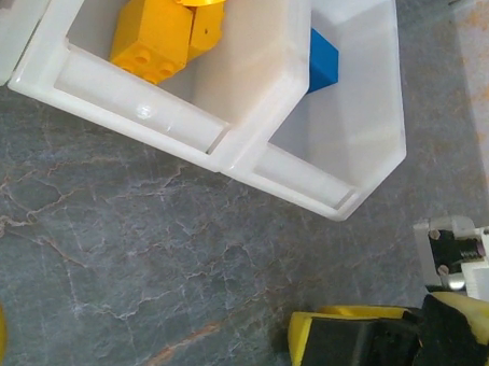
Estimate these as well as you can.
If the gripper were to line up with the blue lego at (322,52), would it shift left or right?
right
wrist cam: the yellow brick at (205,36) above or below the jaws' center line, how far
up 2.9 cm
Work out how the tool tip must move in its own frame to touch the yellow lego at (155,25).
left 2.9 cm, up 3.9 cm, forward 16.4 cm
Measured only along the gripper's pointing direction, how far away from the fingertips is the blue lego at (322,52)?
approximately 26.8 cm
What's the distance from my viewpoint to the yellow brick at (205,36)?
approximately 24.9 cm
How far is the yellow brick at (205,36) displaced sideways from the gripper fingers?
left 0.3 cm
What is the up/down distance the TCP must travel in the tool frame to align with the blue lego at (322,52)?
up 0.4 cm
